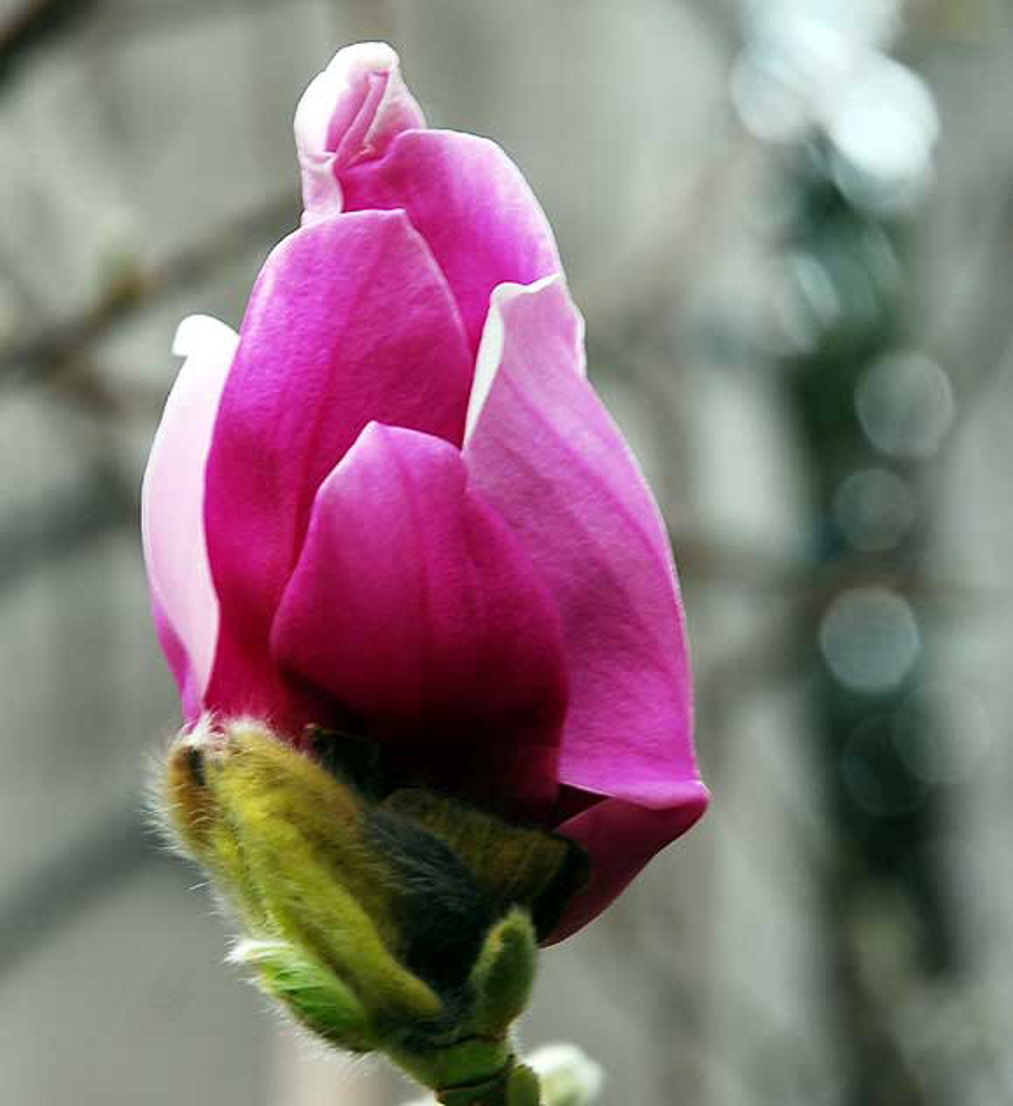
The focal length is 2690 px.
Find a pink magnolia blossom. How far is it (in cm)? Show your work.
Location: (424, 499)
Edges: (298, 114), (578, 926)
Apparent size = √((578 − 298)² + (926 − 114)²) = 859 px
Actual size ≈ 6.0 cm
Depth = focal length × actual size / apparent size = 2690 × 6.0 / 859 = 18.8 cm
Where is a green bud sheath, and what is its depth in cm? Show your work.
Location: (375, 903)
Edges: (175, 746), (536, 1078)
Apparent size = √((536 − 175)² + (1078 − 746)²) = 490 px
Actual size ≈ 3.4 cm
Depth = focal length × actual size / apparent size = 2690 × 3.4 / 490 = 18.7 cm
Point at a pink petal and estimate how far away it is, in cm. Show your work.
Location: (586, 552)
Edges: (513, 289), (639, 861)
Apparent size = √((639 − 513)² + (861 − 289)²) = 586 px
Actual size ≈ 4.1 cm
Depth = focal length × actual size / apparent size = 2690 × 4.1 / 586 = 18.8 cm
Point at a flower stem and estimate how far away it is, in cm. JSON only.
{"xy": [496, 1089], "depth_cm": 18.7}
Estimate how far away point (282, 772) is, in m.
0.18
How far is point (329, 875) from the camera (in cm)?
18.3
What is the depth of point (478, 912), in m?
0.19
